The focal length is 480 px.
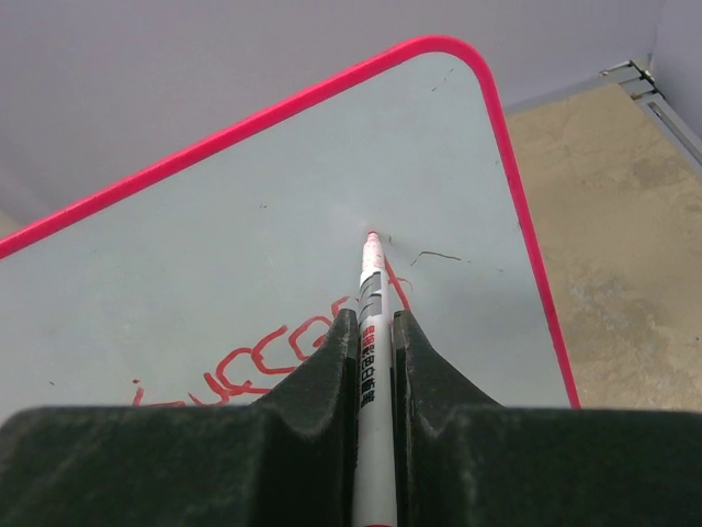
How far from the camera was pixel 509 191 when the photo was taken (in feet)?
0.607

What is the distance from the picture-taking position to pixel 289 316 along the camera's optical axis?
0.199 metres

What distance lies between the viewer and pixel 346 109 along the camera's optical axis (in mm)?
169

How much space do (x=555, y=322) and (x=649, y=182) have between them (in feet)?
1.056

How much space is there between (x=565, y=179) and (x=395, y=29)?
24.3 cm

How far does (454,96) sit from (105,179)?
22.43 inches

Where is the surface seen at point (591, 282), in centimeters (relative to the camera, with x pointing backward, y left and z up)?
(-40.1, -21.0, -1.7)

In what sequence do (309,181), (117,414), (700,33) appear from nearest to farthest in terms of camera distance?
(117,414) < (309,181) < (700,33)

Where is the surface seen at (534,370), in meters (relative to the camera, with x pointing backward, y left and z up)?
(-0.229, -0.091, -0.053)

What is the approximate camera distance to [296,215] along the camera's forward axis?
0.181m

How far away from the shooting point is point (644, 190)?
1.458 ft

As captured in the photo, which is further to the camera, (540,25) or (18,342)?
(540,25)

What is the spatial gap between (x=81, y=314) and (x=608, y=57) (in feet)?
2.057

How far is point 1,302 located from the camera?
0.183 m

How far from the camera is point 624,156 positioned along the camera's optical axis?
0.478 meters

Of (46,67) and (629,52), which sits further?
(629,52)

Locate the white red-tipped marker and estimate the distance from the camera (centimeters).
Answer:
[371,275], 16.0 centimeters

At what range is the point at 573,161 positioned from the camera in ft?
1.621
